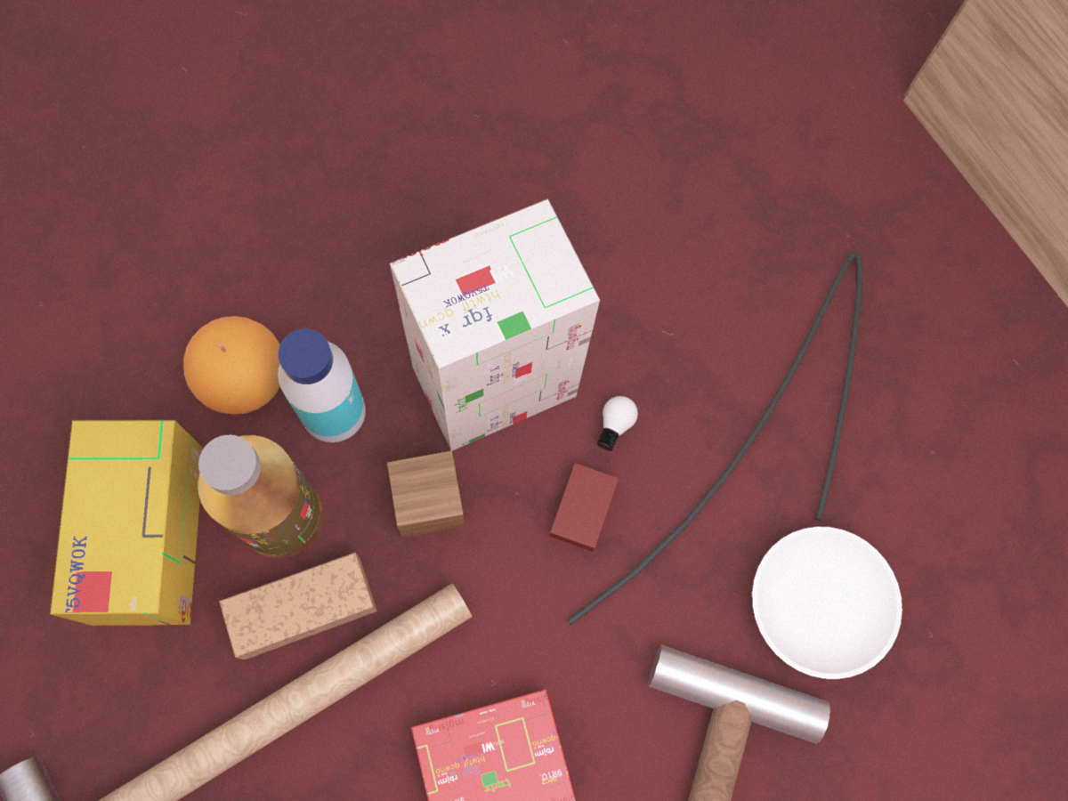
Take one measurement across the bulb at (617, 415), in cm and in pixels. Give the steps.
True size ≈ 3.3 cm
Opposite edges: (599, 439), (630, 400)
Apparent size = sqrt((630 - 599)^2 + (439 - 400)^2) = 50 px
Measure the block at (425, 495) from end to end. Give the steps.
True size ≈ 4.9 cm
Opposite edges: (419, 456), (432, 531)
Apparent size = sqrt((432 - 419)^2 + (531 - 456)^2) = 76 px
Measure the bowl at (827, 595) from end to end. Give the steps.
True size ≈ 9.5 cm
Opposite edges: (827, 528), (827, 677)
Apparent size = 677 - 528 = 149 px
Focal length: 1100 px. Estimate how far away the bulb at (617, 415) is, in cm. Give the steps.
Distance from the camera = focal length * true size / apparent size = 1100 * 3.3 / 50 = 72.6 cm
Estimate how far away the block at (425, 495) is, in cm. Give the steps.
Distance from the camera = focal length * true size / apparent size = 1100 * 4.9 / 76 = 70.9 cm
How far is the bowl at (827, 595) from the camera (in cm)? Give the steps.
Distance from the camera = focal length * true size / apparent size = 1100 * 9.5 / 149 = 70.1 cm
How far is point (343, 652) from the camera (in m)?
0.69
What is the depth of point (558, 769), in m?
0.66
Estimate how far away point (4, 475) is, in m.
0.73
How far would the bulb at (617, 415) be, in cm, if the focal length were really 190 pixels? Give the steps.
Distance from the camera = focal length * true size / apparent size = 190 * 3.3 / 50 = 12.5 cm
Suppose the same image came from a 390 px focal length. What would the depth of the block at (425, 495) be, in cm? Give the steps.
Distance from the camera = focal length * true size / apparent size = 390 * 4.9 / 76 = 25.1 cm
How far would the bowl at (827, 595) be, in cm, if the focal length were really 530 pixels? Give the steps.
Distance from the camera = focal length * true size / apparent size = 530 * 9.5 / 149 = 33.8 cm
